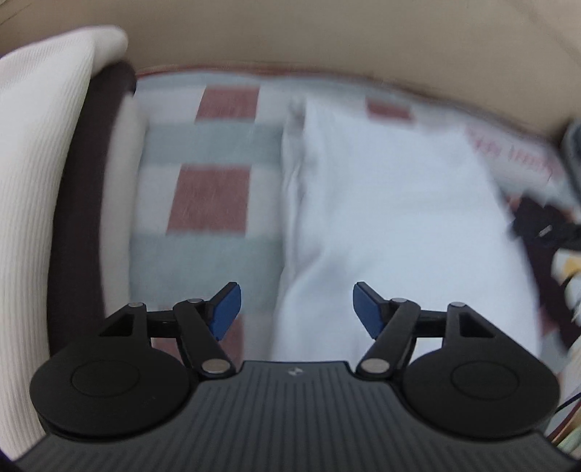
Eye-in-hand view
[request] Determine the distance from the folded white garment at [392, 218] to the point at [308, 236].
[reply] 86 millimetres
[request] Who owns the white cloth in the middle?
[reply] The photo gives no way to tell who owns it.
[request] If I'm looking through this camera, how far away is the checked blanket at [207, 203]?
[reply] 227 millimetres
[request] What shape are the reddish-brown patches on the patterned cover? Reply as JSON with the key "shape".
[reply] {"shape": "rectangular"}
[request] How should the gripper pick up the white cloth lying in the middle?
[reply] Pinch a raised fold or edge of the fabric gently and lift slowly so it doesn't drag the cover beneath it.
